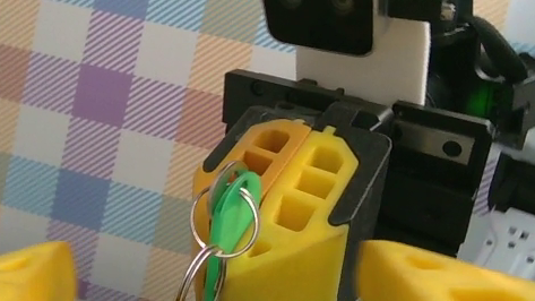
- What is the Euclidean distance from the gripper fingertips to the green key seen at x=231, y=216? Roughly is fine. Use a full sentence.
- The green key seen at x=231, y=216 sits 0.03 metres from the gripper's fingertips.
